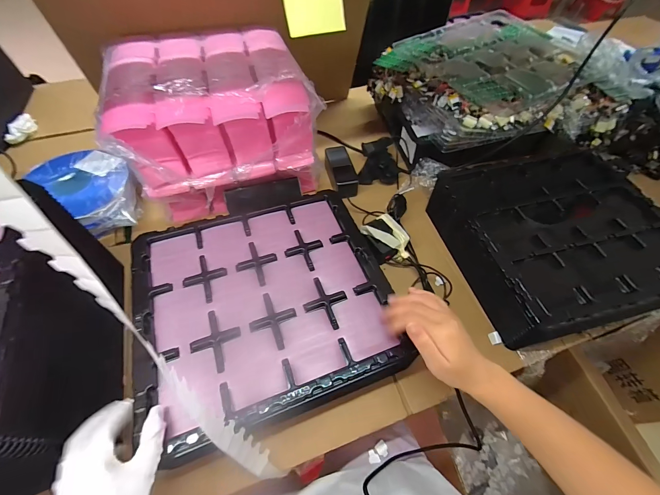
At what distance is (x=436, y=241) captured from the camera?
627 mm

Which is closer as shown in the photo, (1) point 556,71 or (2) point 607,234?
(2) point 607,234

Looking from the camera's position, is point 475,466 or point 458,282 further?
point 475,466

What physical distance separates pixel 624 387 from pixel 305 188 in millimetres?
1268

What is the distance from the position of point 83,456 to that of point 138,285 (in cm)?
21.7

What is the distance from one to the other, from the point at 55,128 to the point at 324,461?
1.056 metres

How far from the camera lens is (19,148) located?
2.420 feet

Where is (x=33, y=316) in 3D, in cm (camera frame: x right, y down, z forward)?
(-36.7, 8.5, 37.6)

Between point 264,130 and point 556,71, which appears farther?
point 556,71

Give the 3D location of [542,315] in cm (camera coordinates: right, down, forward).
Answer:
(31.3, 9.9, 44.3)

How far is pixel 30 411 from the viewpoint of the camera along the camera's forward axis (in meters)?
0.371

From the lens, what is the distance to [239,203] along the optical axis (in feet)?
2.316

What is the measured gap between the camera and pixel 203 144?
0.519 m

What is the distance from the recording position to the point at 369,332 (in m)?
0.439

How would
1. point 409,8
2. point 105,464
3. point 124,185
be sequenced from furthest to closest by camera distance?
1. point 409,8
2. point 124,185
3. point 105,464

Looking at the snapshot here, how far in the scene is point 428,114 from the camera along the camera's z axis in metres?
0.670

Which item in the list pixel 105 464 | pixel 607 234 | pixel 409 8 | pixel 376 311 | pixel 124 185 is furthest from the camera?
pixel 409 8

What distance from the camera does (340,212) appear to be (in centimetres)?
56.6

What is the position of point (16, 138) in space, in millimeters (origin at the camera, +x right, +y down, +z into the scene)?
(-789, -273, 756)

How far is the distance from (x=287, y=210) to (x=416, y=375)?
36.0 cm

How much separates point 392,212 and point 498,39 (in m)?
0.522

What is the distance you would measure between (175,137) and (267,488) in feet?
1.943

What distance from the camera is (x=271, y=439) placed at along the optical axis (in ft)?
1.313
